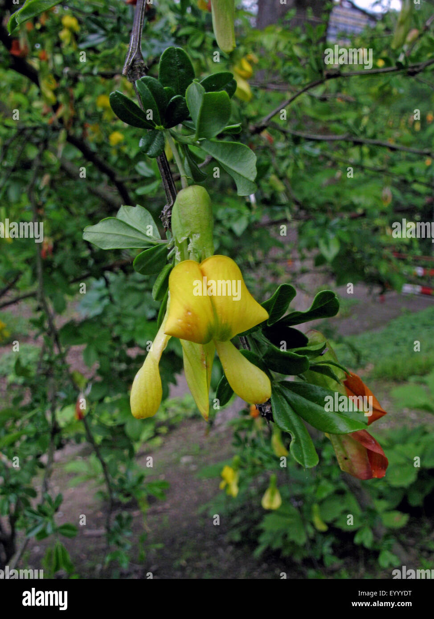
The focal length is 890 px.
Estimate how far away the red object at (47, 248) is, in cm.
102.1
